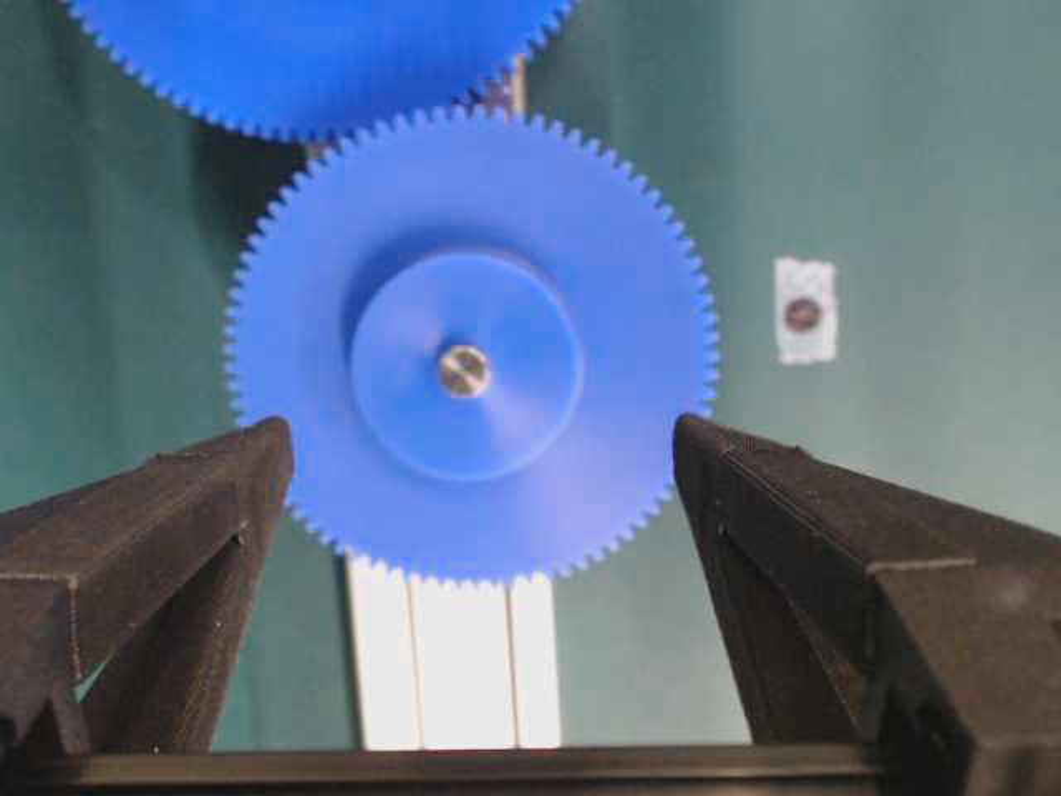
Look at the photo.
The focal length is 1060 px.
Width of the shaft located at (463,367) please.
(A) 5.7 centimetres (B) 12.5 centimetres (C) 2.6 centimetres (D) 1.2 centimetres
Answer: (D) 1.2 centimetres
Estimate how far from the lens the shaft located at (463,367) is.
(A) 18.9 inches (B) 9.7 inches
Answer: (B) 9.7 inches
